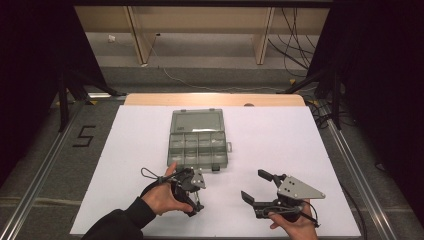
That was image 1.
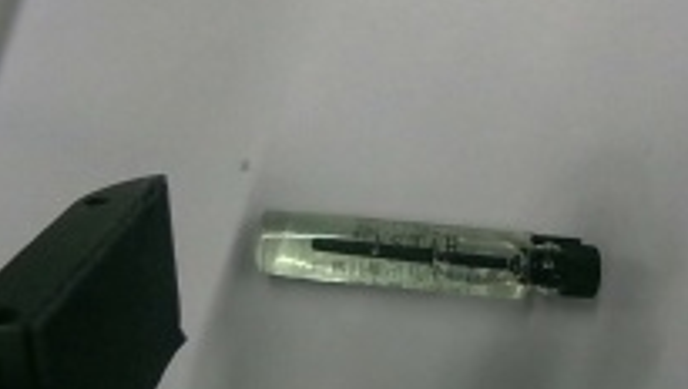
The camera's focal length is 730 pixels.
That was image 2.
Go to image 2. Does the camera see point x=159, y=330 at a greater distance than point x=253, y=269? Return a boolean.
false

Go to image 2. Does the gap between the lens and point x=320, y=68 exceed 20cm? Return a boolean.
false

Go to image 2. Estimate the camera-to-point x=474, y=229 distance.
11.2cm

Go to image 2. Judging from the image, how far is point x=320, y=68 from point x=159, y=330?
5.4cm

